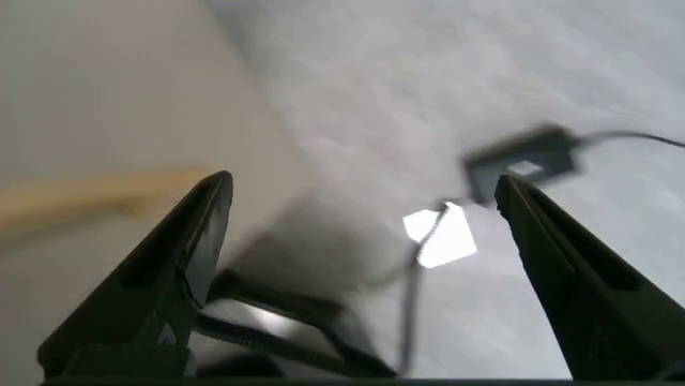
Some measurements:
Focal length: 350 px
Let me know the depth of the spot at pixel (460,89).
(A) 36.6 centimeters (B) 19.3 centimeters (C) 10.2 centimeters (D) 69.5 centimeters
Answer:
D
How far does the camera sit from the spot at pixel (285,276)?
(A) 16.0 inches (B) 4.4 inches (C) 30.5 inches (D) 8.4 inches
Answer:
C
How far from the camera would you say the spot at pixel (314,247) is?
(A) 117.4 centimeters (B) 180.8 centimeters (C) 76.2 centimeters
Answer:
C
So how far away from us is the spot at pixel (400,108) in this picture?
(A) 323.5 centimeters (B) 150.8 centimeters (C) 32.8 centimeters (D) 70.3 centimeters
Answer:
D
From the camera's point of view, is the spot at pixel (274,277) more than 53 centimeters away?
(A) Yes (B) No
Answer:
A
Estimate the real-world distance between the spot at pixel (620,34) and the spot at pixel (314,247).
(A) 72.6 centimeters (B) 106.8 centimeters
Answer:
A
